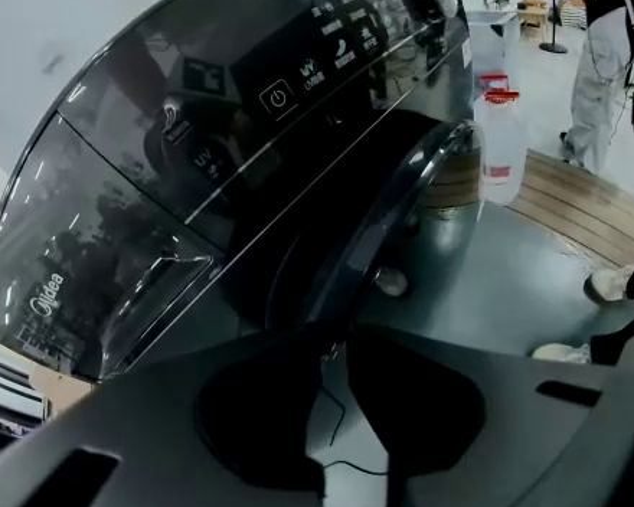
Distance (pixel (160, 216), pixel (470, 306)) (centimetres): 81.1
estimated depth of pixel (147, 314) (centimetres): 13.6
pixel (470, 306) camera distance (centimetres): 62.5
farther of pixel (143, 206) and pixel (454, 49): pixel (454, 49)
